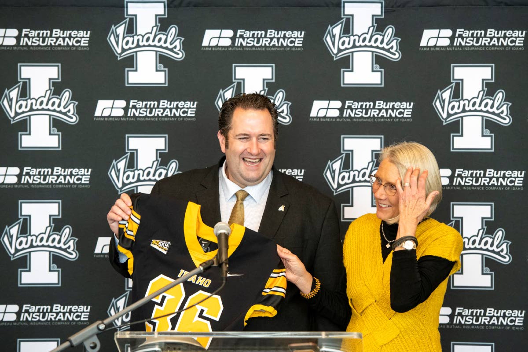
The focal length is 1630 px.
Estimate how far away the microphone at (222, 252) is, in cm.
359.4
